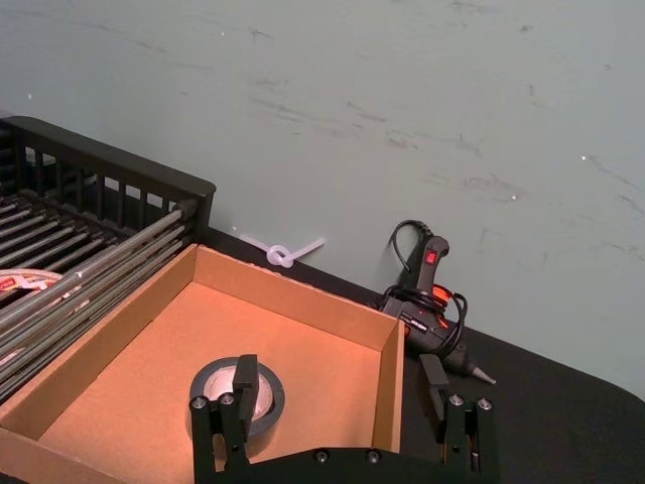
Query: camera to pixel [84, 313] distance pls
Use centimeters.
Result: 24.5 cm
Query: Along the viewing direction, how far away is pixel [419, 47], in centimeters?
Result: 33.8 cm
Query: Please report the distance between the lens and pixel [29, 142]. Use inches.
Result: 14.3 in
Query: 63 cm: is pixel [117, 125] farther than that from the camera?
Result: No
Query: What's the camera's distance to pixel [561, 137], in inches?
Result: 13.2 in
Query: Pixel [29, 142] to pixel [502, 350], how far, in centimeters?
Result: 50.5 cm
